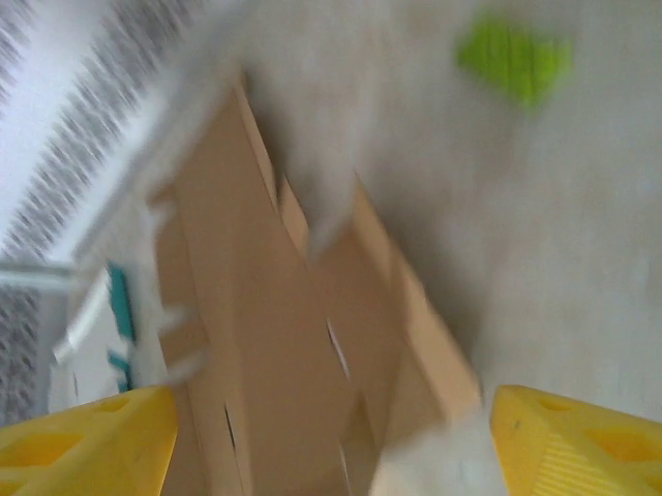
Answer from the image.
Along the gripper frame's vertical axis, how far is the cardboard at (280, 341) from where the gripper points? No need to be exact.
5 inches down
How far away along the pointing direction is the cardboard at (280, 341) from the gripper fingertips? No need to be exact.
around 8 inches
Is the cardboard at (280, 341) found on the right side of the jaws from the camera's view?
no
